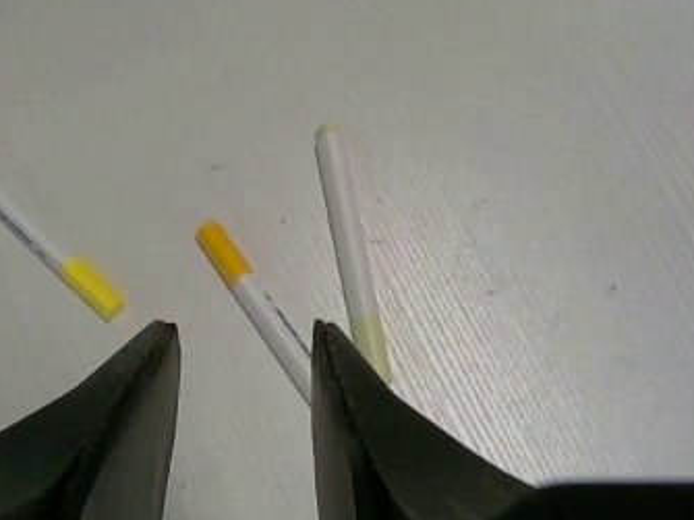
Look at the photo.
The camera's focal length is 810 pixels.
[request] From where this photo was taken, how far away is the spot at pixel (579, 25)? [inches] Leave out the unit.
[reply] 16.0
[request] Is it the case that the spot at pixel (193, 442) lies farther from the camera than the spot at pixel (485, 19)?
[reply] no
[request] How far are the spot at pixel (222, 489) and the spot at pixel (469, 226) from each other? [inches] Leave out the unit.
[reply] 6.3
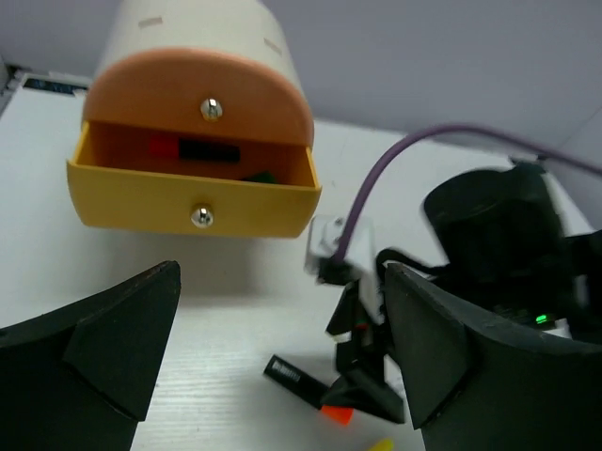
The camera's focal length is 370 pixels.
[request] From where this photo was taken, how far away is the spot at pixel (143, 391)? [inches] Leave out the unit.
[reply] 4.5
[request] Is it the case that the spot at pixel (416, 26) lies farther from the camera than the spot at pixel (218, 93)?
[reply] yes
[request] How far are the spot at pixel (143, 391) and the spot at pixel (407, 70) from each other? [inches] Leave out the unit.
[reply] 29.1
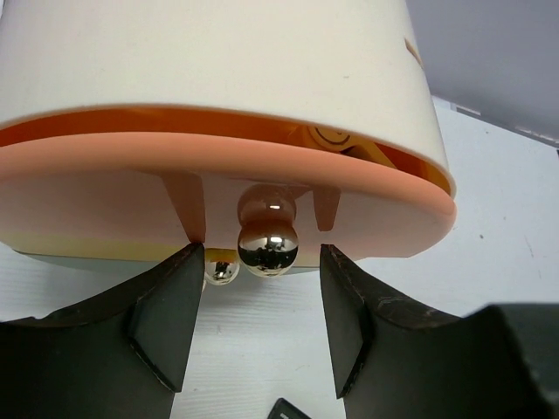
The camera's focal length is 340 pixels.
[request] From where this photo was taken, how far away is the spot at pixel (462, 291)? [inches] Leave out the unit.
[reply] 17.7
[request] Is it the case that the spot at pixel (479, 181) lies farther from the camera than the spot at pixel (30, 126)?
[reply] yes
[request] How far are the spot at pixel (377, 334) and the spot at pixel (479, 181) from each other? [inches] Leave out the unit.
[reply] 22.3
